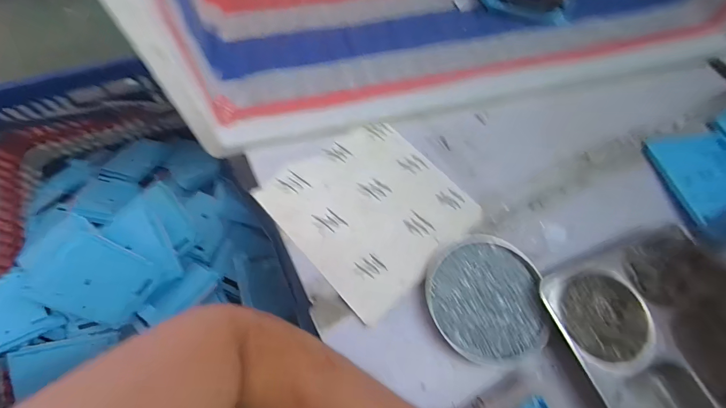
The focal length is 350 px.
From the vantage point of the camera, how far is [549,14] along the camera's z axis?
1.804 ft

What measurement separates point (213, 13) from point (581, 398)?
0.674m

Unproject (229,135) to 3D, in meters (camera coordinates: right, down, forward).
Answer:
(-0.167, -0.085, 0.434)

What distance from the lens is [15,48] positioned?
1391 millimetres

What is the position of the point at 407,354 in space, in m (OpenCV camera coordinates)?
(0.049, 0.164, 0.377)

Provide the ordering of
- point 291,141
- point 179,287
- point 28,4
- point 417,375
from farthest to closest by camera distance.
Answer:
1. point 28,4
2. point 179,287
3. point 291,141
4. point 417,375

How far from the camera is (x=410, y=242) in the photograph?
1.382 feet

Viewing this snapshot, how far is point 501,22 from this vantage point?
1.878 feet

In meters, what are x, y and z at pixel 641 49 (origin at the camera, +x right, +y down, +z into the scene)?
(0.427, -0.237, 0.531)

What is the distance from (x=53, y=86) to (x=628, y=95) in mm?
1217

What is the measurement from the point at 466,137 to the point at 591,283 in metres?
0.244

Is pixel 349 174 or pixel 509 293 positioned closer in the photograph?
pixel 509 293

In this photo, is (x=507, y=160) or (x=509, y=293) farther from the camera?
(x=507, y=160)

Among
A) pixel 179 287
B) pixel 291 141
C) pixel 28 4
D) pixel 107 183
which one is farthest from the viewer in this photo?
pixel 28 4

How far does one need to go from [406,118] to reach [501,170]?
15.3 centimetres

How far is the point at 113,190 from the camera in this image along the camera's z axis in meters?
0.914

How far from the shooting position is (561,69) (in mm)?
527

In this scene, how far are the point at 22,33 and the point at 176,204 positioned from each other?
4.425 ft

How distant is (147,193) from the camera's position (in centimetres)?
75.0

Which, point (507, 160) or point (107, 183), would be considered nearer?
point (507, 160)

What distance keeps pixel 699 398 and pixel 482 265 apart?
247mm

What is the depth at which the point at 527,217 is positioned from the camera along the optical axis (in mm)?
447

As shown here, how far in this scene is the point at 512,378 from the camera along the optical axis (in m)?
0.365
